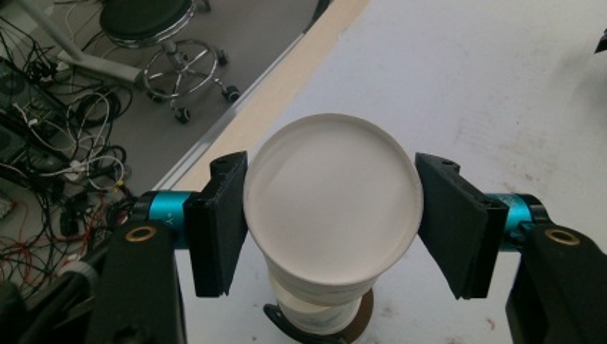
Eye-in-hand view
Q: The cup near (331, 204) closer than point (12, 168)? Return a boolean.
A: true
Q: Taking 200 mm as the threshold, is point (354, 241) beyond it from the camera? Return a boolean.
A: false
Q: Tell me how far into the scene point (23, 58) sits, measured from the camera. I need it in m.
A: 1.646 m
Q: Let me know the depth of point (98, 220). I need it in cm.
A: 115.2 cm
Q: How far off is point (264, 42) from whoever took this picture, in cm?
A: 147.2 cm
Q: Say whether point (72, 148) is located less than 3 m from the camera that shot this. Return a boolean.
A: true
